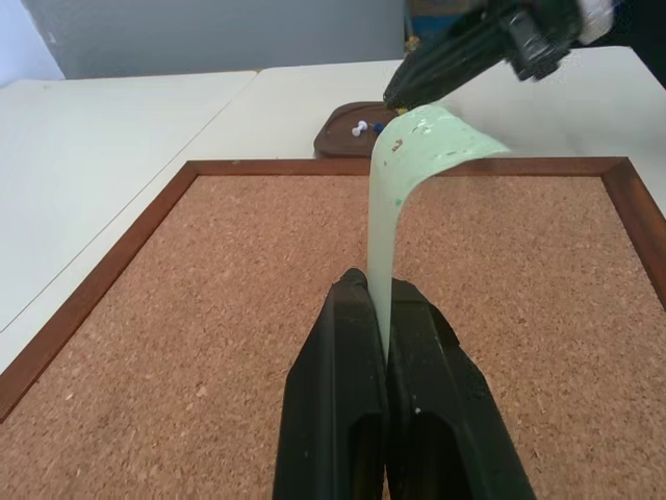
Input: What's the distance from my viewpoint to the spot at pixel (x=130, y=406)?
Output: Approximately 0.162 m
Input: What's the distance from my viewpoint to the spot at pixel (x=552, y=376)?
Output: Approximately 0.149 m
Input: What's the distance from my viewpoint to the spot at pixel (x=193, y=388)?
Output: Approximately 0.165 m
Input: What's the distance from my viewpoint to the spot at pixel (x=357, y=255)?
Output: Approximately 0.210 m
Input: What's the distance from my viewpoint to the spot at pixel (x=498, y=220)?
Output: Approximately 0.217 m
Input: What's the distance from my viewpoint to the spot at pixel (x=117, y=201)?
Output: Approximately 0.309 m
